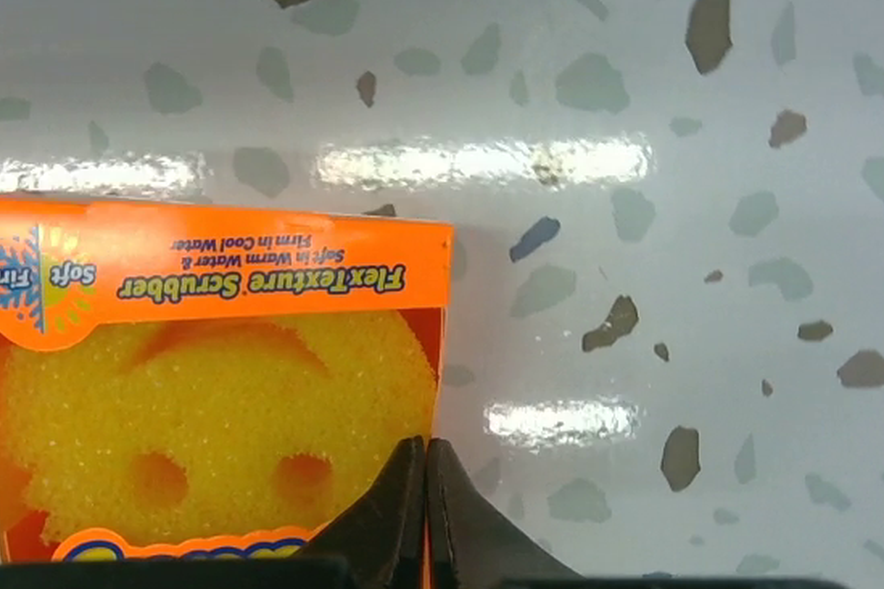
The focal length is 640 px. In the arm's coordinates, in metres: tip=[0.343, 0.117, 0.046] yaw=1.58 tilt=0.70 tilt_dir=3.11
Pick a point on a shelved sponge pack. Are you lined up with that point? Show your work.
Shelved sponge pack: at (205, 372)
Spot straight below the gripper: (423, 417)
Gap right in the image ≈ -0.048 m
Gap up in the image ≈ 0.021 m
Image right, in the arm's axes = (cos(yaw), sin(yaw)) = (cos(1.58), sin(1.58)) = (-0.009, 1.000)
Image up, in the arm's axes = (-sin(yaw), cos(yaw)) = (-1.000, -0.009)
Move = gap right × image right + gap up × image up = -0.048 × (-0.009, 1.000) + 0.021 × (-1.000, -0.009) = (-0.021, -0.048) m
New position = tip + move = (0.343, 0.117) + (-0.021, -0.048) = (0.322, 0.069) m
Distance to move = √((-0.021)² + (-0.048)²) = 0.052 m
Lined up (within 0.02 m)? 0.052 ≥ 0.02, so no
